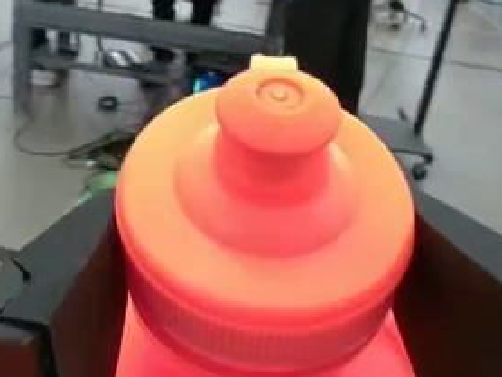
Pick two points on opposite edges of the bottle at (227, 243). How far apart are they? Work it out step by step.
True size ~ 4.3 cm
Edges: (123, 243), (412, 243)
Size in the image = 412 - 123 = 289 px
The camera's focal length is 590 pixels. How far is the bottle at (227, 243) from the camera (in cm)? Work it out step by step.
Distance = focal length * true size / size in the image = 590 * 4.3 / 289 = 8.8 cm
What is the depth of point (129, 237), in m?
0.09
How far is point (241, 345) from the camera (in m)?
0.08
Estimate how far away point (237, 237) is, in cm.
8.5
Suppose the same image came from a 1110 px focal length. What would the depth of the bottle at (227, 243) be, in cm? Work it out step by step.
Distance = focal length * true size / size in the image = 1110 * 4.3 / 289 = 16.5 cm
